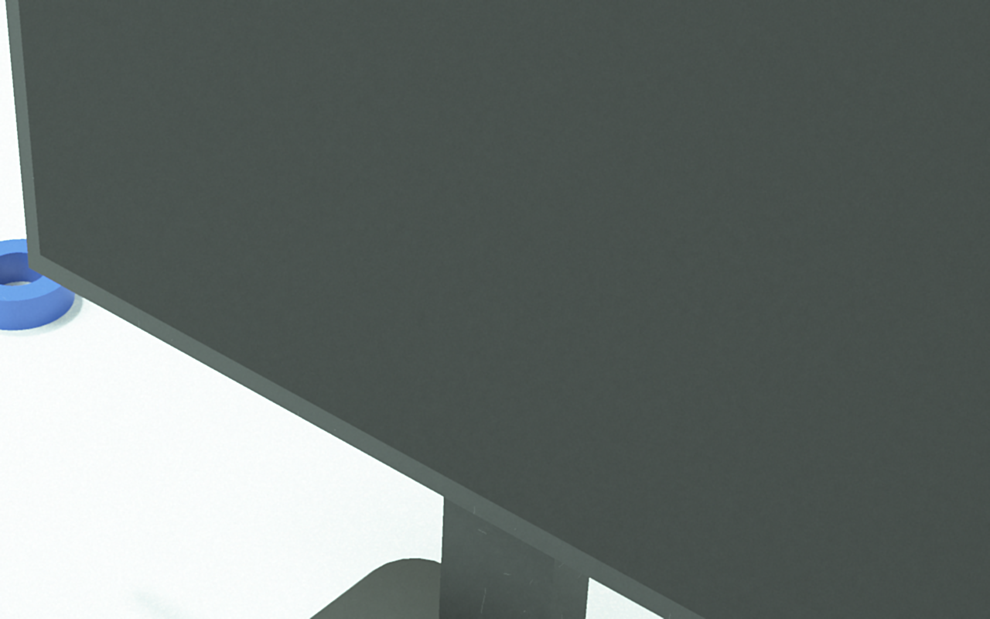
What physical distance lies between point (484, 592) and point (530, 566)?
0.111 feet

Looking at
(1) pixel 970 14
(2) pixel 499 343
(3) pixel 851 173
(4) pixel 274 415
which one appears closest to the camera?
(1) pixel 970 14

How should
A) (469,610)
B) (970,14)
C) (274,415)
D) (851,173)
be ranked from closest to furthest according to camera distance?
1. (970,14)
2. (851,173)
3. (469,610)
4. (274,415)

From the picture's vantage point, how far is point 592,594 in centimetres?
104.8

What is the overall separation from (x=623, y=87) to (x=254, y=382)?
262 millimetres

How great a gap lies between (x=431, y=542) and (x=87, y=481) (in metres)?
0.170

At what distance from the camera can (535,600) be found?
88.9cm

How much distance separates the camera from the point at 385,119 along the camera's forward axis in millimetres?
809

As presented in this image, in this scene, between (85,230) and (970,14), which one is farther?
(85,230)

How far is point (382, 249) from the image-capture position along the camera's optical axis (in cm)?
84.1

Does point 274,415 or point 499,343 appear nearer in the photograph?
point 499,343

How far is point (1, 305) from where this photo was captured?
3.899ft

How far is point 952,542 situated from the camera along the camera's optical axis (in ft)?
2.379

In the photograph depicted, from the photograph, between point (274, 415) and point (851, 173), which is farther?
point (274, 415)

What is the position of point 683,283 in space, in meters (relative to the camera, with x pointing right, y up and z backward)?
(0.062, 0.008, -0.751)

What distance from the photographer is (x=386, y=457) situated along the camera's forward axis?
894 mm

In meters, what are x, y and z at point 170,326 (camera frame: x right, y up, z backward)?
(-0.134, -0.007, -0.948)

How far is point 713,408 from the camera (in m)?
0.767

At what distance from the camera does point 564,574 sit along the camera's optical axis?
0.883 meters

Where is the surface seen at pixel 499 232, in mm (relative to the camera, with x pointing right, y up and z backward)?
(1, 27, -797)

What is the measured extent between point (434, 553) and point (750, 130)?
0.413 meters

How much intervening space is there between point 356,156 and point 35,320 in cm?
42.1
